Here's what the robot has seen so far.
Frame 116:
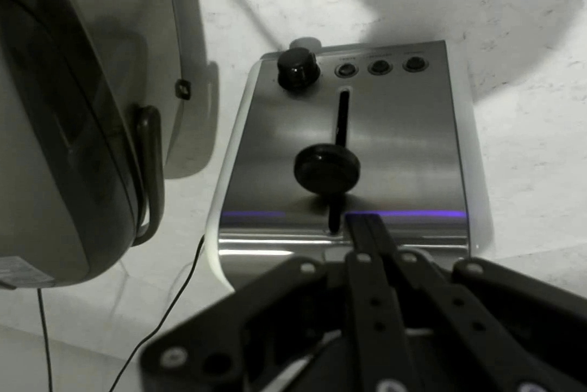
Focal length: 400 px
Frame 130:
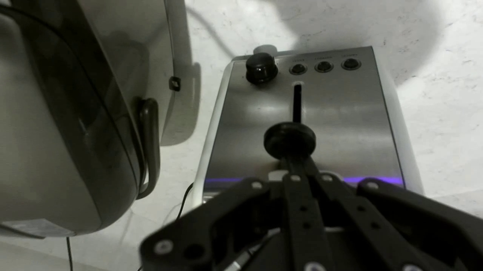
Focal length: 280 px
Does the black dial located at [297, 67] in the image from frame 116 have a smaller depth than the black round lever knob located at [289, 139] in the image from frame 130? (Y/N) N
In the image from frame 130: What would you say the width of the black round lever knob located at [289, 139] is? approximately 0.032 m
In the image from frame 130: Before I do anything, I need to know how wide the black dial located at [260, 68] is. approximately 0.027 m
